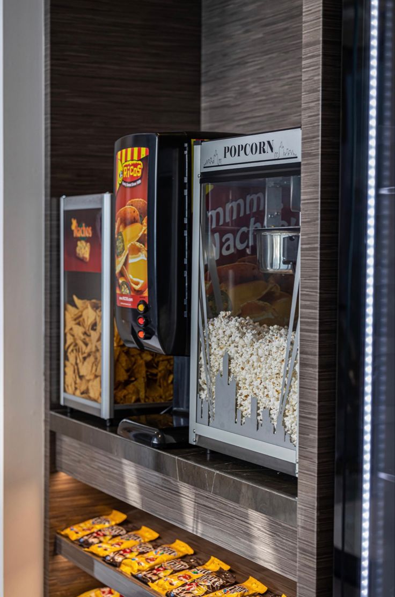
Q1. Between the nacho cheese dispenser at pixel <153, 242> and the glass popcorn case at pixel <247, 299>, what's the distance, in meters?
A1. 0.24

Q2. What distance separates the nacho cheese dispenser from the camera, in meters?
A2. 2.17

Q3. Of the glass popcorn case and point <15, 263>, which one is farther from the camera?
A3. point <15, 263>

